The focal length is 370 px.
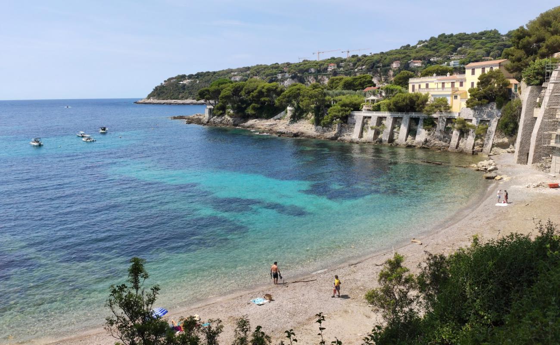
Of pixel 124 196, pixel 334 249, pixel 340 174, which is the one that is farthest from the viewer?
pixel 340 174

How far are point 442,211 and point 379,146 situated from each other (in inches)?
1415

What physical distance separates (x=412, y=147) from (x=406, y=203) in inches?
1283

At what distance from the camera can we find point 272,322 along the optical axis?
17.7 meters

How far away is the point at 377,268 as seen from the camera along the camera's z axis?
894 inches

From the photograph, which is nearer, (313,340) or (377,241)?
(313,340)

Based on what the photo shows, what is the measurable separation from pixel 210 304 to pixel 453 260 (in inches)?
491

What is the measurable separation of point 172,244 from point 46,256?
8.46 metres

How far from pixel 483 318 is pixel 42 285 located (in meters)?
23.0

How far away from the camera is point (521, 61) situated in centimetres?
5197

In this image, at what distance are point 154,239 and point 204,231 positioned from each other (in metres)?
3.87

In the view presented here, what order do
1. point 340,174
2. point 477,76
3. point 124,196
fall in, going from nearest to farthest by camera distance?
point 124,196 → point 340,174 → point 477,76

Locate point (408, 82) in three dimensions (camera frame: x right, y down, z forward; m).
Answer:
(27.43, -19.25, 78.06)

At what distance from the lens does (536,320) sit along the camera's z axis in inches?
383

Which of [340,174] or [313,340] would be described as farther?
[340,174]

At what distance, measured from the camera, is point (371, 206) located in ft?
114

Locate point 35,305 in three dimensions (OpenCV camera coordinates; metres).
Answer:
(-13.18, 7.18, 19.77)

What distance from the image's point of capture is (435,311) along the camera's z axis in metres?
12.6

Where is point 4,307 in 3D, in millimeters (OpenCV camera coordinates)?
(-14760, 7224, 19578)

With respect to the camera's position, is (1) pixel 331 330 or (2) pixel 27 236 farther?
(2) pixel 27 236

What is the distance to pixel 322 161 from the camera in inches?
2197

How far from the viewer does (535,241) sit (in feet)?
49.0

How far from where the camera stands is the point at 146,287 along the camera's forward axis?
21.5 m
